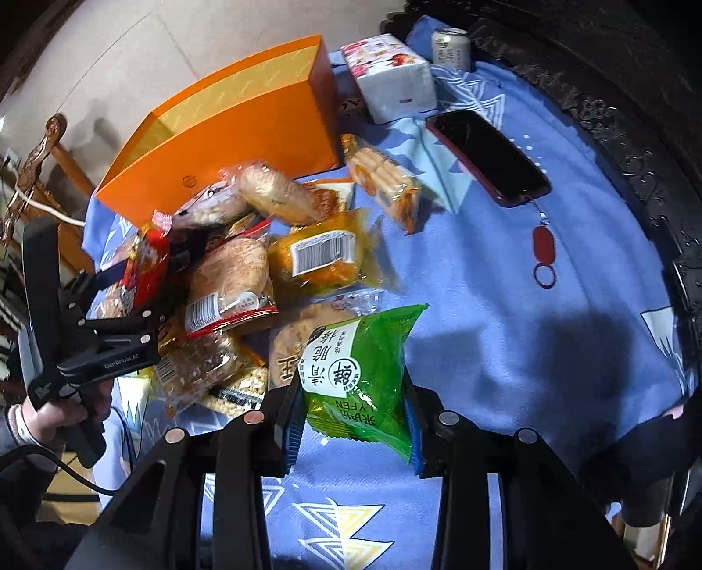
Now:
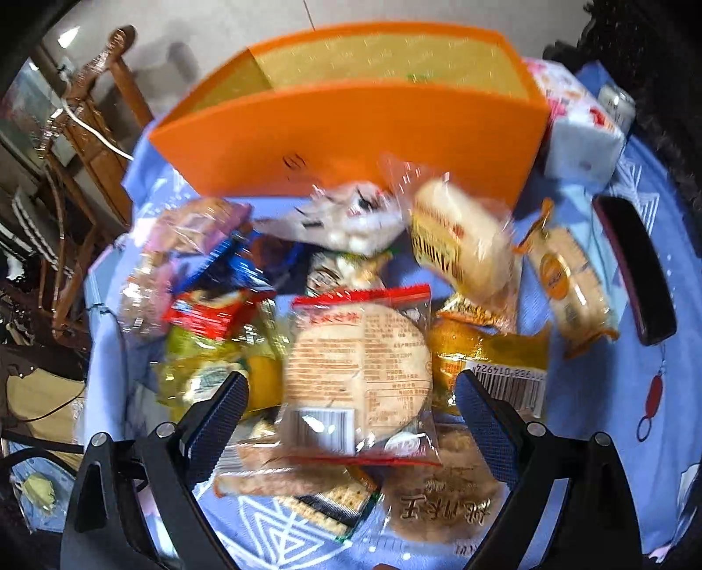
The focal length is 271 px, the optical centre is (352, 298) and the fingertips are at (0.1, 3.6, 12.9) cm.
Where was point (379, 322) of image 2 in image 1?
[236, 246]
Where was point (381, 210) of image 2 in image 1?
[220, 192]
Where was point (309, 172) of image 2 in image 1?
[198, 186]
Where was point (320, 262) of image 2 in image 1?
[212, 235]
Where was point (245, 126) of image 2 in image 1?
[153, 168]
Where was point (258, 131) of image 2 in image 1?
[161, 168]
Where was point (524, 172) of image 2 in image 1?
[323, 129]
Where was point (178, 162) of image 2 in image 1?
[119, 210]
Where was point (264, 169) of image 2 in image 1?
[174, 193]
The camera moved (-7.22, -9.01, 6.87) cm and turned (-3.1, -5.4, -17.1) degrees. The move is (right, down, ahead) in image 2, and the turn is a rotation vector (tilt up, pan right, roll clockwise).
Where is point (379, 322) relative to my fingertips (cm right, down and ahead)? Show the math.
Same point in image 1: (236, 246)
Lens distortion: too large to triangulate
Estimated depth ≈ 14.1 cm
Right of the camera = (x - centre x) * depth / focal length = (379 - 352) * 14.1 / 271 = 1.4 cm
Down from the camera = (y - centre y) * depth / focal length = (322 - 298) * 14.1 / 271 = 1.2 cm
Offset = (right, down, depth) - fingertips = (1.4, 1.2, 14.1) - (0.1, 3.6, 12.9) = (1.3, -2.4, 1.2) cm
Would closing now pinch that exact spot? no
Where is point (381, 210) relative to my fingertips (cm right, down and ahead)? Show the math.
Same point in image 1: (220, 192)
Lens distortion: too large to triangulate
Estimated depth ≈ 15.0 cm
Right of the camera ≈ 1.6 cm
Down from the camera ≈ -5.1 cm
Offset = (right, down, depth) - fingertips = (1.6, -5.1, 15.0) - (0.1, 3.6, 12.9) = (1.5, -8.7, 2.1) cm
Would closing now pinch that exact spot? no
